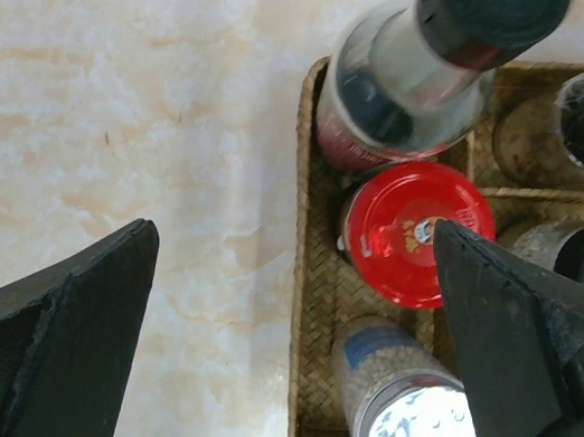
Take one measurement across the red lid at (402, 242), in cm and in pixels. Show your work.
True size: about 6.6 cm
Edge pixels: (368, 285), (460, 172)
Size in pixels = sqrt((460 - 368)^2 + (285 - 172)^2) = 146 px
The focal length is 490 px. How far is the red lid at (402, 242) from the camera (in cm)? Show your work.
Depth = focal length * true size / size in pixels = 490 * 6.6 / 146 = 22.2 cm
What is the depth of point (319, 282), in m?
0.348
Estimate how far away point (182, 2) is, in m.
0.368
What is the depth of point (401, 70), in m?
0.150
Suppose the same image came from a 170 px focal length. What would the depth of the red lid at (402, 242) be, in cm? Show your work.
Depth = focal length * true size / size in pixels = 170 * 6.6 / 146 = 7.7 cm
